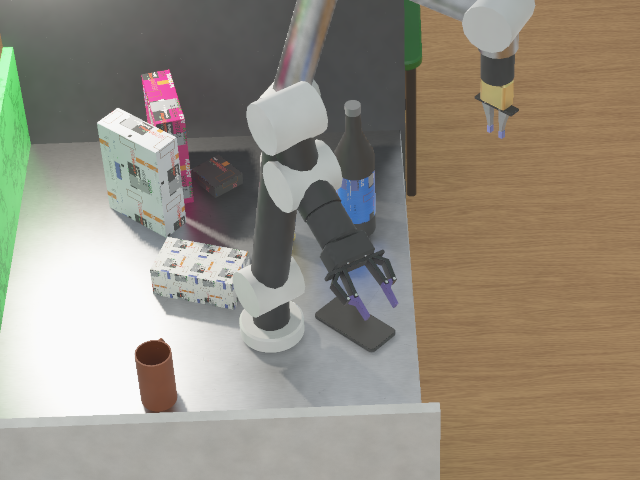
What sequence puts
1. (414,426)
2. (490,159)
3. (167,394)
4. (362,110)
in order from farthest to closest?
1. (490,159)
2. (362,110)
3. (167,394)
4. (414,426)

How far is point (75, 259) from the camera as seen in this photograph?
356.1cm

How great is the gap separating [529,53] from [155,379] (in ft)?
8.554

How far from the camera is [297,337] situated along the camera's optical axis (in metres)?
3.354

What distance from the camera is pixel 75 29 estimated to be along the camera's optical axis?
11.940ft

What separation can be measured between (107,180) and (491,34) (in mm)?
866

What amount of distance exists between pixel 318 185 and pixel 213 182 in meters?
0.722

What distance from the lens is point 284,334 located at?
3.337 meters

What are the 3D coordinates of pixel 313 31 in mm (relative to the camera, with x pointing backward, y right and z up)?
(-3430, -12, 390)

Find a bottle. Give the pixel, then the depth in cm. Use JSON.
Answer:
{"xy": [357, 171], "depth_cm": 345.9}

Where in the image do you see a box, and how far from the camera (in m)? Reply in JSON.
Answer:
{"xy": [142, 172], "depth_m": 3.521}

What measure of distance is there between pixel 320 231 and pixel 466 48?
104.82 inches

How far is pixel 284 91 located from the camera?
293.8cm

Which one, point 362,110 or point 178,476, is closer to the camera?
point 178,476

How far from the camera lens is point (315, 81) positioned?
3.735 m

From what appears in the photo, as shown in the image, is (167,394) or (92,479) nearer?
(92,479)

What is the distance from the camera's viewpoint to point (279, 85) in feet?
11.672

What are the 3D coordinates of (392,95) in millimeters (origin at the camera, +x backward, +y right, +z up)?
(-3761, 149, 296)

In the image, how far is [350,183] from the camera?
3.480 metres
